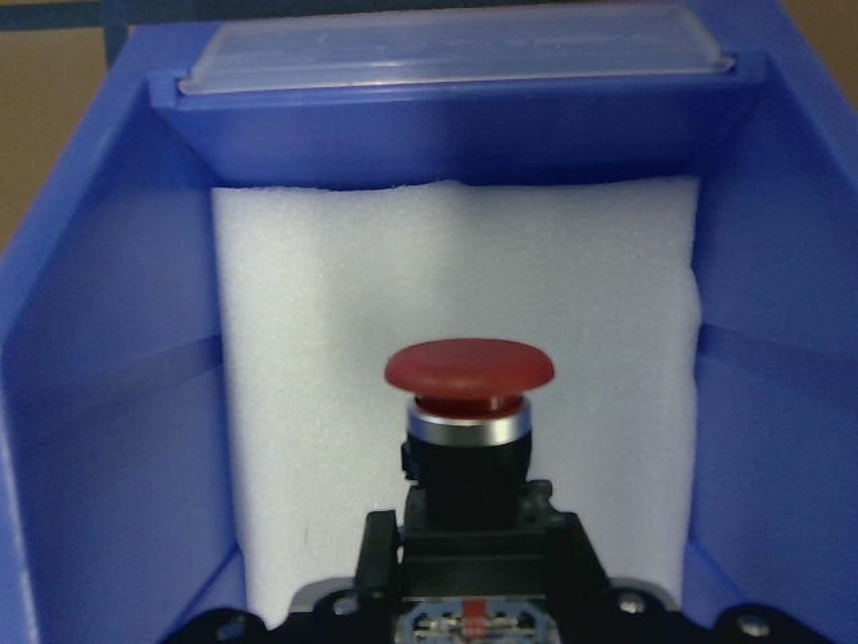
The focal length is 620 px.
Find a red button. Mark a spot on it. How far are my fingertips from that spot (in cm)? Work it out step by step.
Where the fingertips would meet: at (480, 547), depth ≈ 16.0 cm
Red button: at (463, 376), depth ≈ 13.4 cm
Forward = object depth - fingertip depth = 13.4 - 16.0 = -2.6 cm
Right of the fingertips ≈ -0.6 cm
Down from the fingertips ≈ -4.6 cm
Straight-line distance = √(forward² + right² + down²) = √((-2.6)² + (-0.6)² + (-4.6)²) = 5.3 cm
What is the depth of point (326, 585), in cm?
12.6
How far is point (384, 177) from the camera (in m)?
0.219
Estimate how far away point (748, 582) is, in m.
0.191
